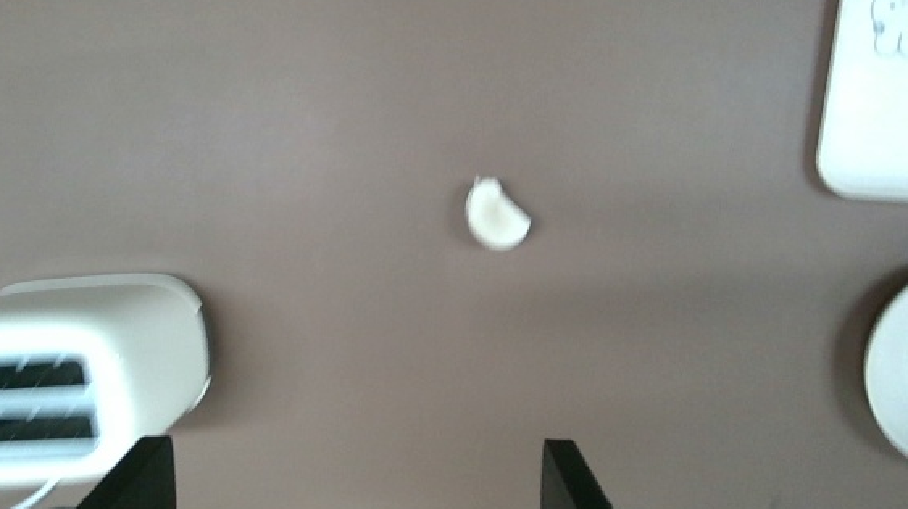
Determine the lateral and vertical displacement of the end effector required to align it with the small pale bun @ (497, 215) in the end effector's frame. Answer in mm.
The in-plane displacement from the gripper axis to the small pale bun @ (497, 215) amounts to 102 millimeters right and 49 millimeters up.
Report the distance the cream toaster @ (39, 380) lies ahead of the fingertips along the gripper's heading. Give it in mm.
It's 304 millimeters.
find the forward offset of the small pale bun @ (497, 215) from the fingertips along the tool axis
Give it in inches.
I'd say 16.3 inches.
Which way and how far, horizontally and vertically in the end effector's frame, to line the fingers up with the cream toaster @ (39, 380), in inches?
The alignment correction needed for the cream toaster @ (39, 380) in gripper coordinates is 10.4 inches left and 2.8 inches down.
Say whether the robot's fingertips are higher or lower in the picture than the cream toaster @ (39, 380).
In the picture, the robot's fingertips appear lower than the cream toaster @ (39, 380).
